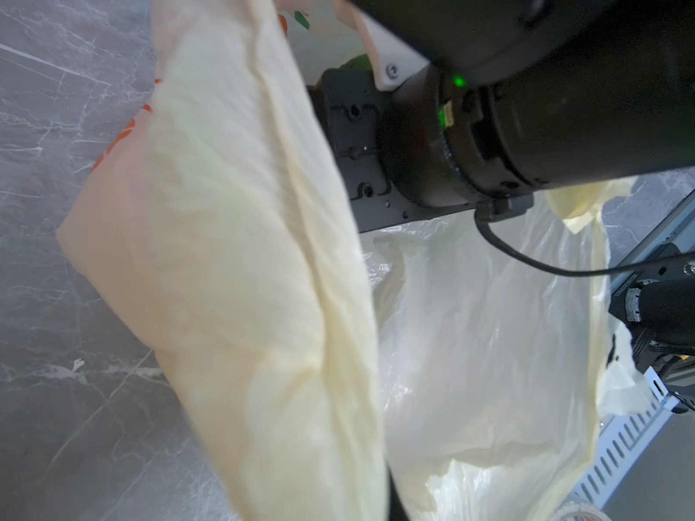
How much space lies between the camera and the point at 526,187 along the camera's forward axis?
0.296ft

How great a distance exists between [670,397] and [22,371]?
1.890ft

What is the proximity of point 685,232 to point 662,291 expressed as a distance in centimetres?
15.7

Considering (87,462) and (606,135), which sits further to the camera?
(87,462)

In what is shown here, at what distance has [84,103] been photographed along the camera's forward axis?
0.240 meters

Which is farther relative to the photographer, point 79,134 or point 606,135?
point 79,134

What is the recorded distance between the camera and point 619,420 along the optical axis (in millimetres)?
287

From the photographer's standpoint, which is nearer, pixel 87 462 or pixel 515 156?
pixel 515 156

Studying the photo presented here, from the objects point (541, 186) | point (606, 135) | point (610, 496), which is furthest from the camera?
point (610, 496)

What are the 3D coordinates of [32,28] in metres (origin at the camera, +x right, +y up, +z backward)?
(-0.258, 0.178, -0.244)

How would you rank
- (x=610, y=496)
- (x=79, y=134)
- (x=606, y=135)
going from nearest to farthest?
(x=606, y=135)
(x=79, y=134)
(x=610, y=496)

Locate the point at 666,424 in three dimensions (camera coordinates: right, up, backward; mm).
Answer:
(336, -161, -299)

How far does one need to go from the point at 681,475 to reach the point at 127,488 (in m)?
0.497

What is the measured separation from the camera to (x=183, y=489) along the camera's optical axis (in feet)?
0.671

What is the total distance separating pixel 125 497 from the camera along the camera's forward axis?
198mm

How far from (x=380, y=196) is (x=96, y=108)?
0.261 m

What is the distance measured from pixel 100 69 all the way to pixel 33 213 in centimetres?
12.4

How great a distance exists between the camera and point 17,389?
0.647 feet

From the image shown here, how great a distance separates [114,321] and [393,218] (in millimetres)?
213

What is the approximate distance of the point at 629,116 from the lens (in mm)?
58

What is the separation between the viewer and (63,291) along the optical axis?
0.697 ft

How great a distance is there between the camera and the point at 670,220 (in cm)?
36.1

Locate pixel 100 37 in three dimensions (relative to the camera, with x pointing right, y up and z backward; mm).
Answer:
(-211, 179, -254)
